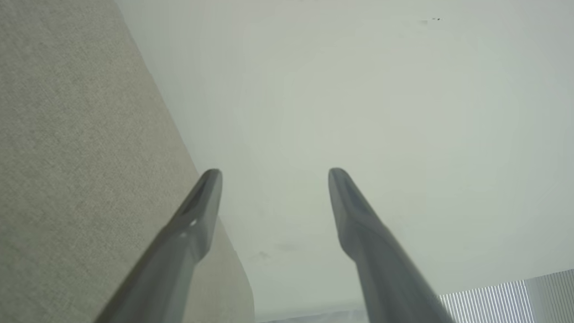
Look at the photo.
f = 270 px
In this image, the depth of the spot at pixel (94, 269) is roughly 20.5cm.
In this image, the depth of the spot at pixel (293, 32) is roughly 53.4cm.
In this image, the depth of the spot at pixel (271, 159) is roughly 70.8cm.
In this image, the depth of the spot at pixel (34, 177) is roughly 17.0cm.
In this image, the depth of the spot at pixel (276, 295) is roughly 109.2cm.
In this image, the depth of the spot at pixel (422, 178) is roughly 81.1cm.
